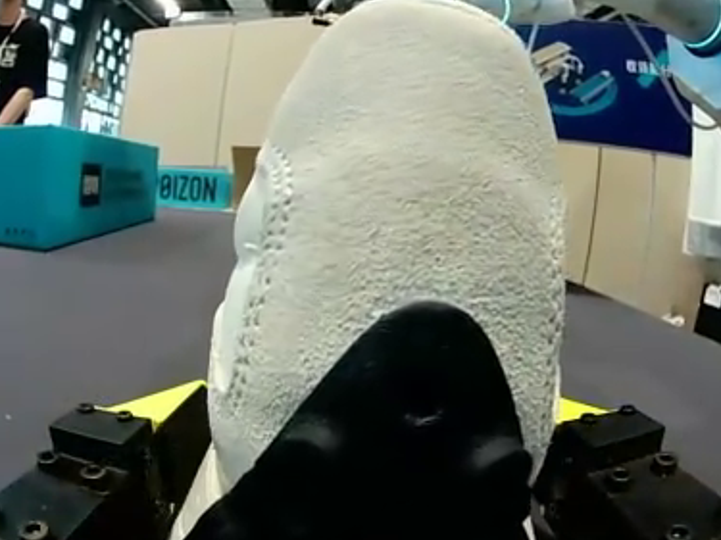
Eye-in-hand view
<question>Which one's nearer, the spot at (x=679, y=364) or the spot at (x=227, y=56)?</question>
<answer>The spot at (x=679, y=364).</answer>
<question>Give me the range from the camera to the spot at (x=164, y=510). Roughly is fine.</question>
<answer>7 centimetres.</answer>
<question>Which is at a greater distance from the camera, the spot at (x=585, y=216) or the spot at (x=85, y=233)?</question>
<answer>The spot at (x=585, y=216).</answer>
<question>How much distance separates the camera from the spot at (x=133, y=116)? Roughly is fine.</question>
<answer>230 centimetres.</answer>
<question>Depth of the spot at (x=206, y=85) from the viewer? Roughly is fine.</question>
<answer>225 centimetres.</answer>
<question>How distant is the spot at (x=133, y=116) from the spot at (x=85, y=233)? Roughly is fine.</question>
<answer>242 centimetres.</answer>
